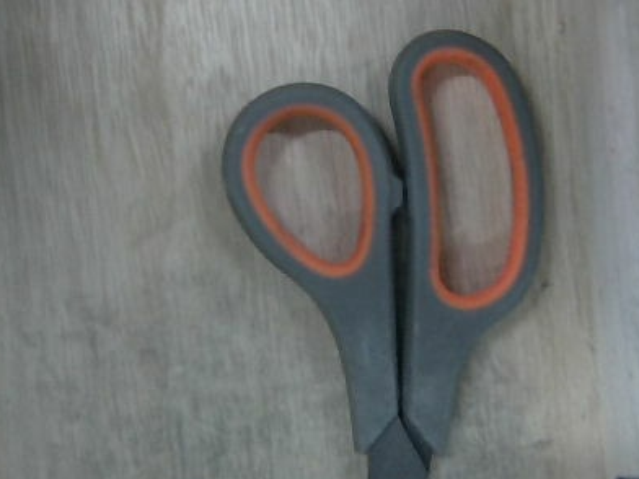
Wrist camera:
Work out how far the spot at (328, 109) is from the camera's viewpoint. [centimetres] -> 18.5 cm
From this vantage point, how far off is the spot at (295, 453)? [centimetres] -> 19.6 cm
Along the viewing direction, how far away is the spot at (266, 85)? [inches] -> 7.5 in
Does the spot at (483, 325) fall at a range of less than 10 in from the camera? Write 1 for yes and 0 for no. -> 1
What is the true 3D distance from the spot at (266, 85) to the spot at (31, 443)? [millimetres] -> 109 mm
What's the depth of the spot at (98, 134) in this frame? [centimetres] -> 19.1 cm
